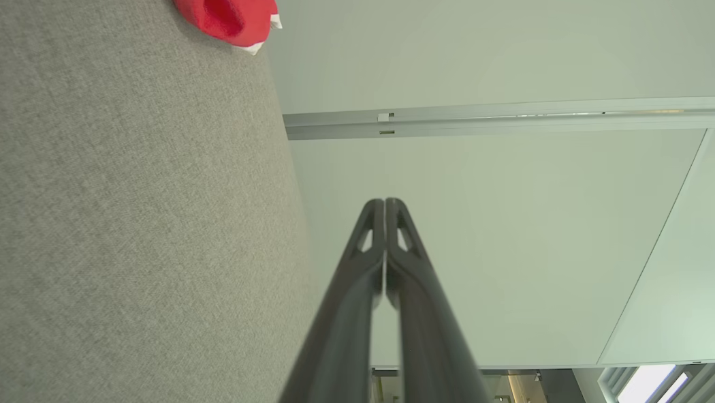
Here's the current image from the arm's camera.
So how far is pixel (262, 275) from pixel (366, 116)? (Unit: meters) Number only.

0.507

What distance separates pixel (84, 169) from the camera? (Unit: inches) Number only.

6.2

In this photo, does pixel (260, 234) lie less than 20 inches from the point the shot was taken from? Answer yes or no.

Yes

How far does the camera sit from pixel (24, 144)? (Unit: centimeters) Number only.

13.2

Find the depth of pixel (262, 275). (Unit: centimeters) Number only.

33.6

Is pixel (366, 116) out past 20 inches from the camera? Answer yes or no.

Yes

